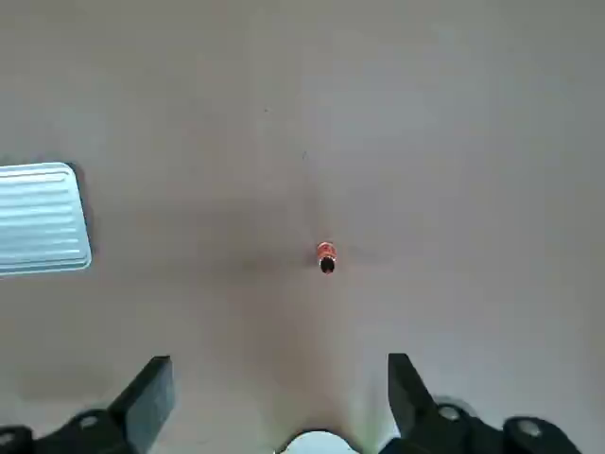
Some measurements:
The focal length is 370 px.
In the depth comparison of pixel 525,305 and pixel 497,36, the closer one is pixel 497,36.
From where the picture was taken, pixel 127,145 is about 64.7 cm away.
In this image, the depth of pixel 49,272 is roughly 69.9 cm.
